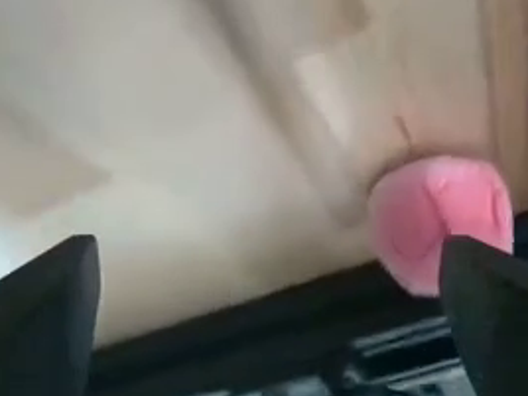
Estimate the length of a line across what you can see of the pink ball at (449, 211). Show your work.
Actual size ≈ 3.1 cm
Edge pixels: (379, 255), (501, 180)
Size in the image = √((501 − 379)² + (255 − 180)²) = 143 px
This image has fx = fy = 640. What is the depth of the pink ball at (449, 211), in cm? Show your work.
Depth = focal length × actual size / size in the image = 640 × 3.1 / 143 = 13.9 cm
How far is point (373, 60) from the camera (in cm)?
11.3
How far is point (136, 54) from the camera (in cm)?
10.4
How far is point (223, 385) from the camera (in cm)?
19.0
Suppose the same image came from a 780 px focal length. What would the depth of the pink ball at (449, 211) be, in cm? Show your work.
Depth = focal length × actual size / size in the image = 780 × 3.1 / 143 = 16.9 cm
